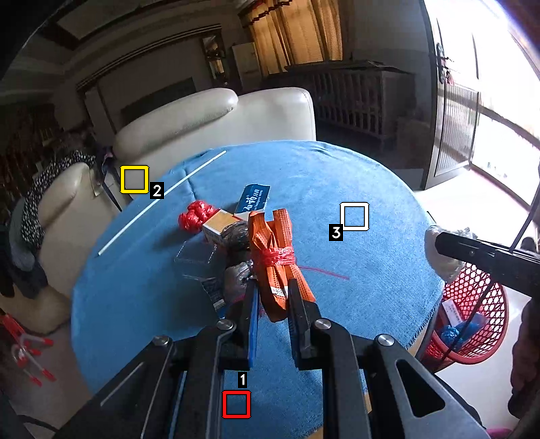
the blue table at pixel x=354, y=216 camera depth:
35.4cm.
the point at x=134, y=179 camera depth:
66.3cm.
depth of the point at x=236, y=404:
17.4cm.
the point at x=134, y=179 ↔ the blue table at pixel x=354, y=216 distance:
76.9cm.
